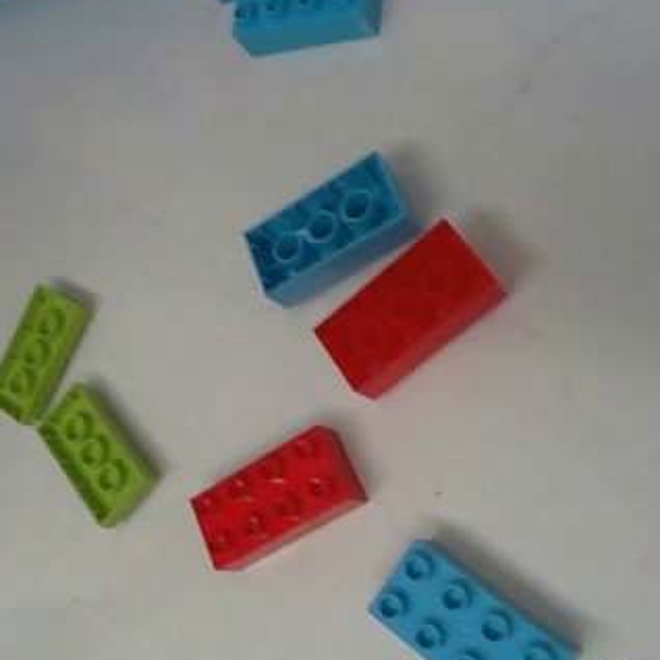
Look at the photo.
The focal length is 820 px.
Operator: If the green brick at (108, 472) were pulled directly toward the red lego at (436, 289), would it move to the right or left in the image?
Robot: Right
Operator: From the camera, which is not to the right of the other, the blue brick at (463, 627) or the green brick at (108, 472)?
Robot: The green brick
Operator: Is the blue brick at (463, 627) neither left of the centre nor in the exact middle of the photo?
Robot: Yes
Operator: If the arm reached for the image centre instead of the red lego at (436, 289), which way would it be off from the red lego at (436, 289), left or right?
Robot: Left
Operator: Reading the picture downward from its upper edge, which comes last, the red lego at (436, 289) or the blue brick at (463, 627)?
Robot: The blue brick
